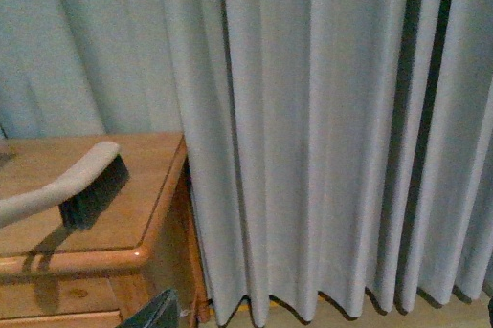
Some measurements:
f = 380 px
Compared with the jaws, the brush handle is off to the left.
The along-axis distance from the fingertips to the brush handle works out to 289 millimeters.
